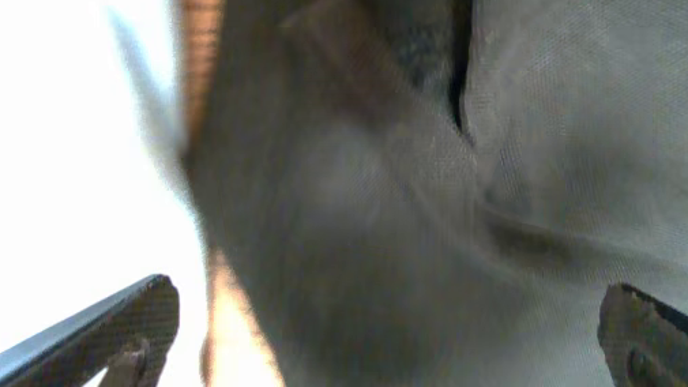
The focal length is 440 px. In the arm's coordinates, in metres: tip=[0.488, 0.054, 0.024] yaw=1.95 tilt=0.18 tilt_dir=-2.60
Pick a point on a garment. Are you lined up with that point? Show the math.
Garment: pixel (432, 214)
Spot straight below the gripper: (392, 236)
Error right in the picture ≈ 0.010 m
Error up in the picture ≈ 0.007 m
Picture right, in the arm's axes = (cos(yaw), sin(yaw)) = (cos(1.95), sin(1.95)) = (-0.370, 0.929)
Picture up, in the arm's axes = (-sin(yaw), cos(yaw)) = (-0.929, -0.370)
Move = error right · picture right + error up · picture up = 0.010 · (-0.370, 0.929) + 0.007 · (-0.929, -0.370) = (-0.010, 0.007) m
Goal = tip + move = (0.488, 0.054) + (-0.010, 0.007) = (0.478, 0.061) m
Distance to move = √((-0.010)² + 0.007²) = 0.012 m
Lined up (within 0.02 m)? 0.012 < 0.02, so yes
